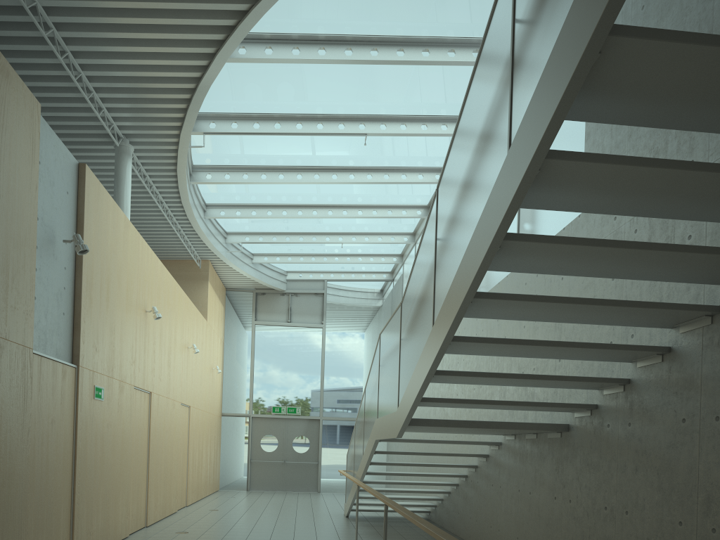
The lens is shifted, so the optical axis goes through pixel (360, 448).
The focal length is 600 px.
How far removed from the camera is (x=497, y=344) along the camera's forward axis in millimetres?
3881

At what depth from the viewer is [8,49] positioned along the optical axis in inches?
235

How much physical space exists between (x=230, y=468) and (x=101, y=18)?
12.2 metres

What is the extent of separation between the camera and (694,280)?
3.40m

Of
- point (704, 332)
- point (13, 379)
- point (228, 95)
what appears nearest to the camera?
point (704, 332)

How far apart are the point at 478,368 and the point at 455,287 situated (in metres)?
5.06

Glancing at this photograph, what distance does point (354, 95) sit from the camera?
7946mm

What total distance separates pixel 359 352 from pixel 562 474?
12105mm

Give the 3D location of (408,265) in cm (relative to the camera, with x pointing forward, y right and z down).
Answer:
(1476, 119, -453)

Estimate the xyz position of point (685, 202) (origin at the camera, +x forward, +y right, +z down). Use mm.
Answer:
(2730, 1486, -1127)

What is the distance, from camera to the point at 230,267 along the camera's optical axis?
14610 millimetres

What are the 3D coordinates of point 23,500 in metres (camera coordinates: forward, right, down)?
(4.96, -2.79, 0.43)

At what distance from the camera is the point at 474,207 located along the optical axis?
3.16 meters

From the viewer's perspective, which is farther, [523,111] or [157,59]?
[157,59]

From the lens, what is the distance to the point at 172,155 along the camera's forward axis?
331 inches

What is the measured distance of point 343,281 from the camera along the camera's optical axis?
17.1 meters

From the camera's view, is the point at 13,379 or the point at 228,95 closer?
the point at 13,379

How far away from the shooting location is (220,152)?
9456 mm

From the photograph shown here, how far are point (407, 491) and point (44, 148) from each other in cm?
653

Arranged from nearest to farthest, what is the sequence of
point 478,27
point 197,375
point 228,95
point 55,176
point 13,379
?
point 13,379 < point 55,176 < point 478,27 < point 228,95 < point 197,375

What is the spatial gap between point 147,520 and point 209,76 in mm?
5924

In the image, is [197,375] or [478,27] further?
[197,375]

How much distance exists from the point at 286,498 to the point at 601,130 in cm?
1114
